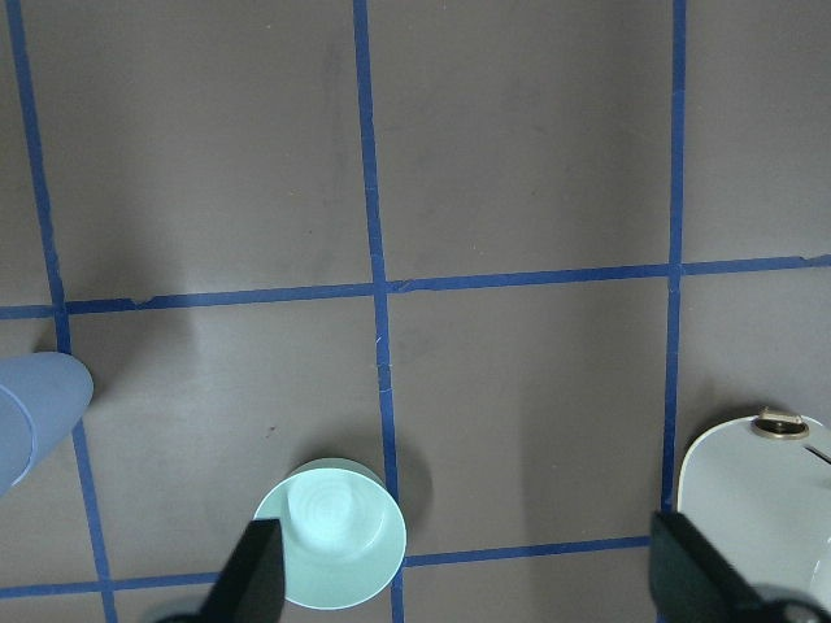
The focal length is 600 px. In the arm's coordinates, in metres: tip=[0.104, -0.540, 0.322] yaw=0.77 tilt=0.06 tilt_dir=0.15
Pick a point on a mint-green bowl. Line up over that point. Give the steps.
Mint-green bowl: at (344, 532)
Going straight down, the gripper lands at: (414, 333)
Gap right in the image ≈ -0.062 m
Gap up in the image ≈ -0.171 m
Image right, in the arm's axes = (cos(yaw), sin(yaw)) = (cos(0.77), sin(0.77)) = (0.718, 0.696)
Image up, in the arm's axes = (-sin(yaw), cos(yaw)) = (-0.696, 0.718)
Move = gap right × image right + gap up × image up = -0.062 × (0.718, 0.696) + (-0.171) × (-0.696, 0.718) = (0.074, -0.166) m
Goal = tip + move = (0.104, -0.540) + (0.074, -0.166) = (0.178, -0.706) m
Distance to move = √(0.074² + (-0.166)²) = 0.182 m
Already lined up (within 0.02 m)? 0.182 ≥ 0.02, so no
